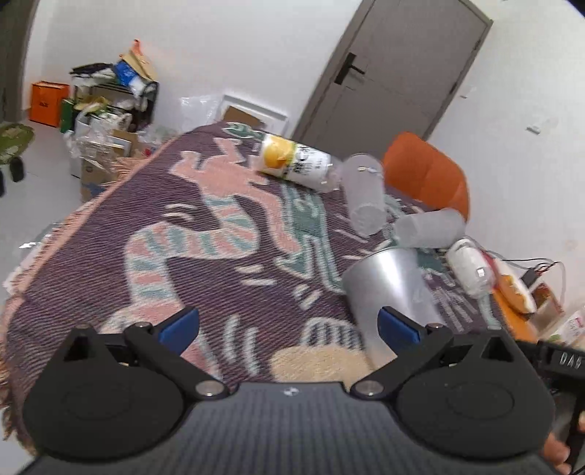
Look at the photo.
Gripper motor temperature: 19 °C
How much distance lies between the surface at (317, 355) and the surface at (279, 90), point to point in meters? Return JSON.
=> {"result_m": 1.71}
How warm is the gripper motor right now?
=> The gripper motor is at 19 °C.
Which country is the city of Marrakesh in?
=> Marrakesh is in Morocco.
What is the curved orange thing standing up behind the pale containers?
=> It looks like the back of a chair.
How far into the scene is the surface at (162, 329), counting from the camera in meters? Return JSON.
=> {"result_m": 0.10}
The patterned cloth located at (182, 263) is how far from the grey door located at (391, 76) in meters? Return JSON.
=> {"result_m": 1.80}
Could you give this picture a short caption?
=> White containers on a patterned cloth
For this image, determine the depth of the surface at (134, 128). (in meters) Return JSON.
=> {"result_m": 1.41}
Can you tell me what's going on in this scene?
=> A robot's black gripper reaches over a wide surface covered with a dark, swirly patterned cloth. Several white and pale containers lie along the right side, with an orange chair back behind them. There is a grey door and a pile of clutter in the background.
